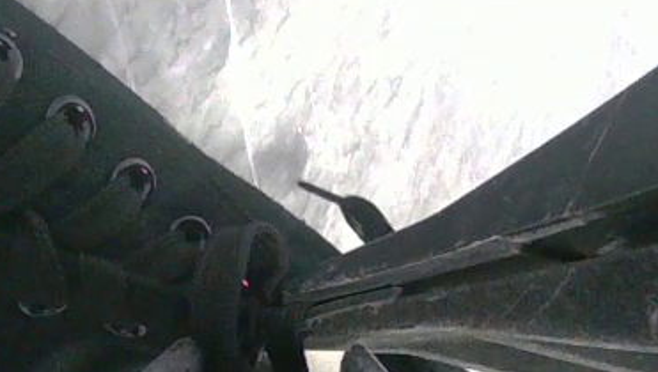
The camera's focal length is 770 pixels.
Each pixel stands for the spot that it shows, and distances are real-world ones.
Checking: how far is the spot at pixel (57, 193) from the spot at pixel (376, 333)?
About 6.2cm.
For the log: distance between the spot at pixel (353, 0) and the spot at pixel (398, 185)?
About 7.4cm.
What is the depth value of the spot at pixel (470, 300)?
About 12.8cm.
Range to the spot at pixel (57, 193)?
About 13.0cm.
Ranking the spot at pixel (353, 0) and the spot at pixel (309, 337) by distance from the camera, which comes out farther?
The spot at pixel (353, 0).
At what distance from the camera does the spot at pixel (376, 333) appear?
About 14.0cm.
